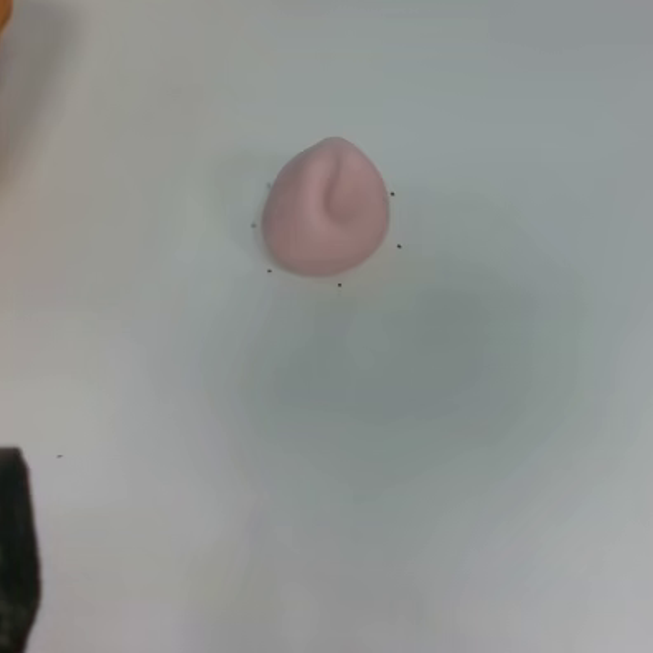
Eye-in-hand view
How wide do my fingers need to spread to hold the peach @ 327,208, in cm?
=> The peach @ 327,208: about 6.6 cm.
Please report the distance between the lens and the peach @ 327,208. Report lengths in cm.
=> 46.9 cm from the camera.
